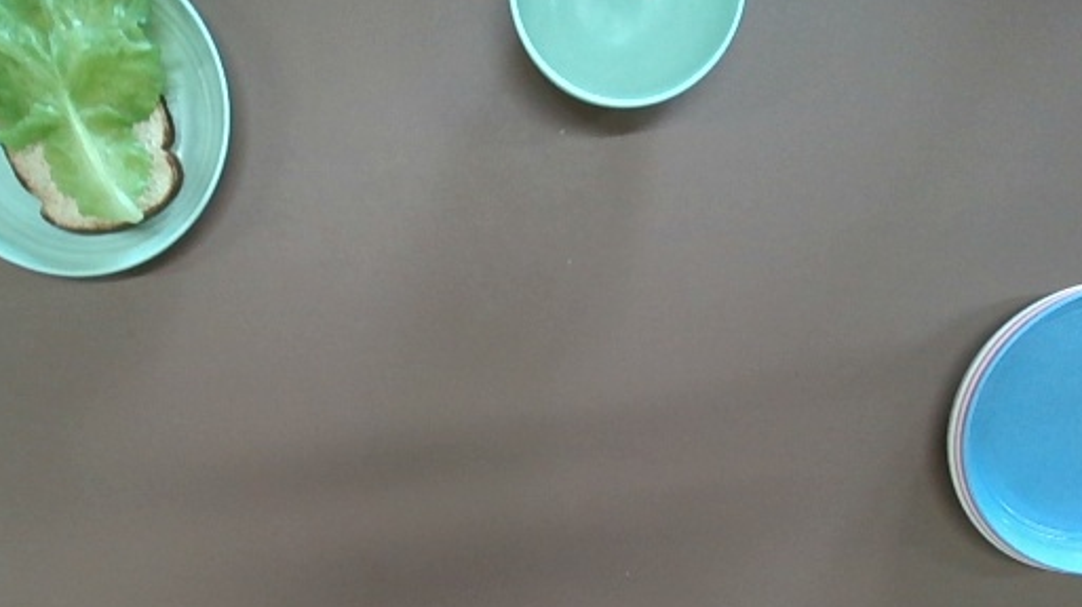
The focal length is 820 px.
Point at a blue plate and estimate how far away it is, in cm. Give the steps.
Pixel: (1042, 431)
Edges: (1044, 312), (1044, 565)
Apparent size = 565 - 312 = 253 px
Real size: about 17.0 cm
Distance = focal length * real size / apparent size = 820 * 17.0 / 253 = 55.1 cm
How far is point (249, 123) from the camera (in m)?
0.519
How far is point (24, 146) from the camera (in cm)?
49.7
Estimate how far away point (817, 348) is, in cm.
54.7
